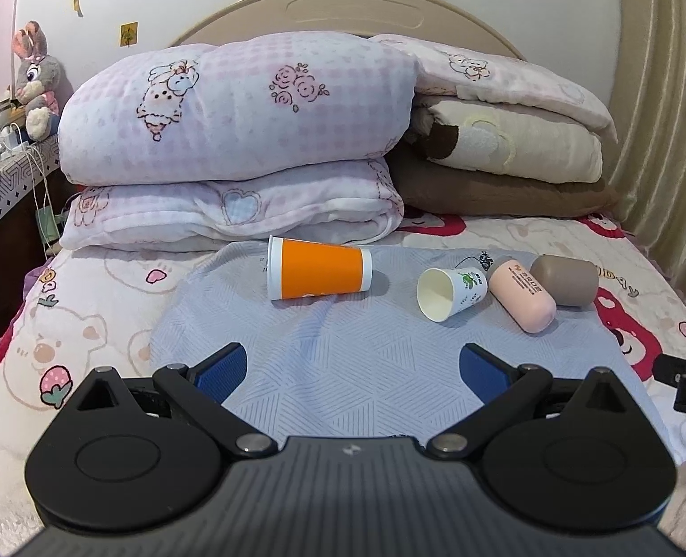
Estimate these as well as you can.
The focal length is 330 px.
how far the orange paper cup @ (321, 273) from the small white paper cup @ (451, 293)
16.5 centimeters.

From the taupe cup @ (565, 279), how far is the grey-blue mat @ (346, 363)?
34.0 centimeters.

Tell me the distance from the viewpoint to the pink cup @ (522, 294).
39.8 centimeters.

Compute the depth of the orange paper cup @ (321, 273) in camera coordinates.
42.6 centimeters.

From the camera, how far is the small white paper cup @ (451, 293)?
39.3 centimeters.

Compute the depth of the grey-blue mat @ (346, 363) in camera coordinates.
37.4 centimeters.

Can you see whether the taupe cup @ (565, 279) or the spot at pixel (258, 28) is farther from the camera?
The spot at pixel (258, 28).

Is the spot at pixel (333, 71) located more distant from the camera compared to the spot at pixel (556, 128)?
No.

